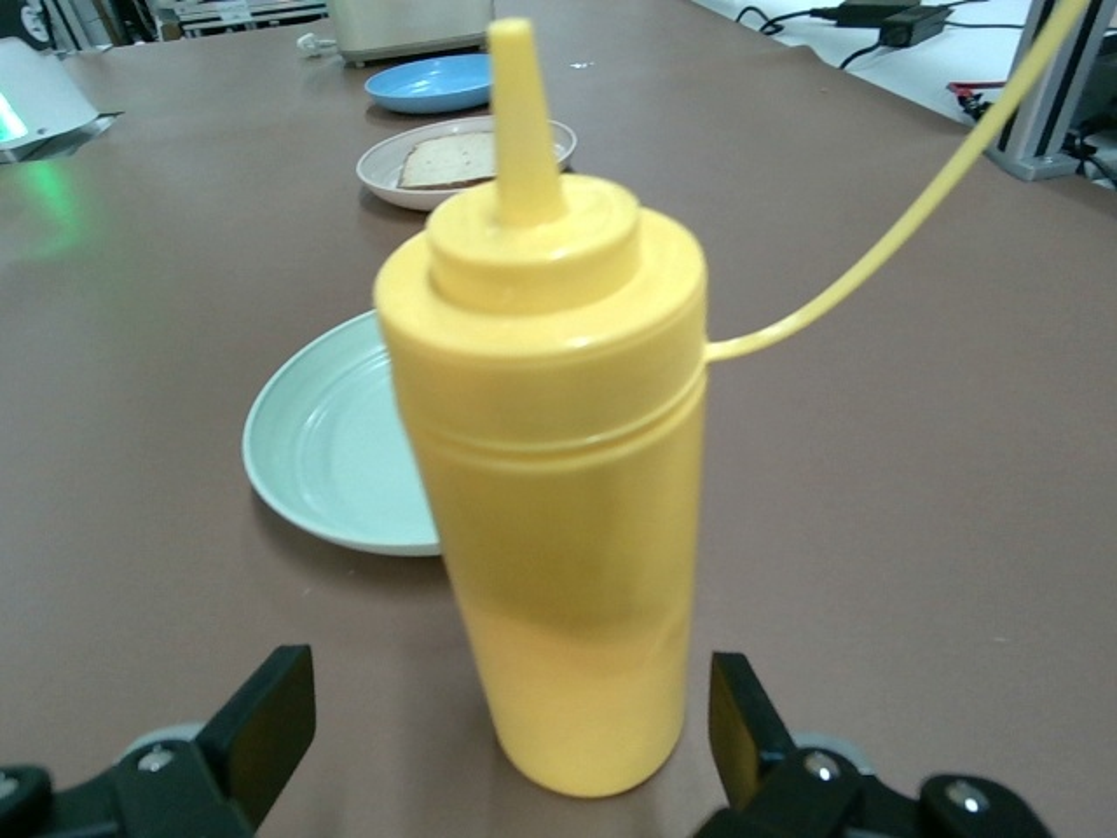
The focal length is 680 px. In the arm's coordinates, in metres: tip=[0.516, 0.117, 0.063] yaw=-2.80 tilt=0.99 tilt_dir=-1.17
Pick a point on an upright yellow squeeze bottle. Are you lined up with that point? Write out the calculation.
Upright yellow squeeze bottle: pixel (550, 473)
Spot straight below the gripper: (518, 667)
Gap right in the picture ≈ 0.015 m
Gap up in the picture ≈ -0.005 m, after correcting for the viewing angle (in raw pixels, the point is above the landing spot)
Picture right, in the arm's axes = (cos(yaw), sin(yaw)) = (cos(-2.80), sin(-2.80)) = (-0.942, -0.335)
Picture up, in the arm's axes = (-sin(yaw), cos(yaw)) = (0.335, -0.942)
Move = gap right × picture right + gap up × picture up = 0.015 × (-0.942, -0.335) + (-0.005) × (0.335, -0.942) = (-0.016, 0.000) m
Goal = tip + move = (0.516, 0.117) + (-0.016, 0.000) = (0.500, 0.117) m
Length of the move = √((-0.016)² + 0.000²) = 0.016 m
Lined up (within 0.02 m)? 0.016 < 0.02, so yes
